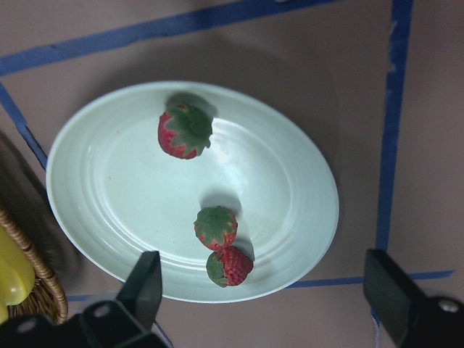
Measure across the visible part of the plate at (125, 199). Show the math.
Real size ≈ 19.2 cm
Opposite edges: (55, 139), (330, 242)
Apparent size = √((330 − 55)² + (242 − 139)²) = 294 px
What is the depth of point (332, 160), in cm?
22.7
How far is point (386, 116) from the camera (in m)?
0.204
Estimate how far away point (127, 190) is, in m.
0.247
